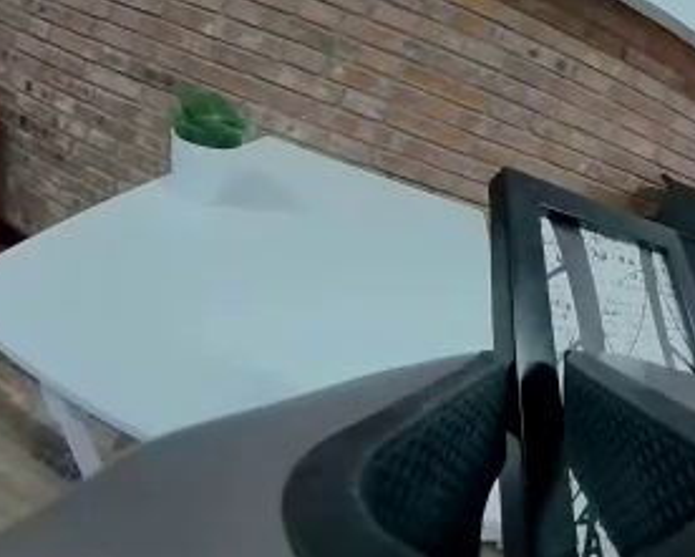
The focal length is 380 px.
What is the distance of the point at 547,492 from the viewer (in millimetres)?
105

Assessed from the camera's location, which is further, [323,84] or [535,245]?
[323,84]

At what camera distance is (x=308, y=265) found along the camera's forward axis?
57.7 cm

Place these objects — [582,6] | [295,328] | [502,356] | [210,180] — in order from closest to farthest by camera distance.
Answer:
[502,356], [295,328], [210,180], [582,6]

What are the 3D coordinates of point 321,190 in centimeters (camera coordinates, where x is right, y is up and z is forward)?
(-5.9, 17.5, 80.9)

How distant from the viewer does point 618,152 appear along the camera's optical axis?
0.824 meters

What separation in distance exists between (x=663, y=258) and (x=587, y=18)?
3.137 feet

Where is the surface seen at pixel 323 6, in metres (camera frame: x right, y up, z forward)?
(-0.112, 0.640, 0.827)

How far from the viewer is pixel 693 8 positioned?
18.95 inches

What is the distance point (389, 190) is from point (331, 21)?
17.54 inches

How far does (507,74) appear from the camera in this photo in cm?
79.8

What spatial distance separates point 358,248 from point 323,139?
45.7 cm

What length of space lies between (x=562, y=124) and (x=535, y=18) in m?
0.298

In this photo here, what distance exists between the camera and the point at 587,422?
3.72 inches

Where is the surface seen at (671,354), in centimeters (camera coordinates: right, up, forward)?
(11.3, -3.7, 11.1)

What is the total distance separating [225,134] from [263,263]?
19.4cm

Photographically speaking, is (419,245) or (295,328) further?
(419,245)

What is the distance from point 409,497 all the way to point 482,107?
955 millimetres

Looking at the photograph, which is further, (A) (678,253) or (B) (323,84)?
(B) (323,84)

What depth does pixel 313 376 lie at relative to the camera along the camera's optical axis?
41.7 cm

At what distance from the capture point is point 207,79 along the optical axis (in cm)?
97.9

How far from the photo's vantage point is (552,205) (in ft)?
0.399

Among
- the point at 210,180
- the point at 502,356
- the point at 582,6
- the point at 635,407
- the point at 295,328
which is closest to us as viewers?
the point at 635,407
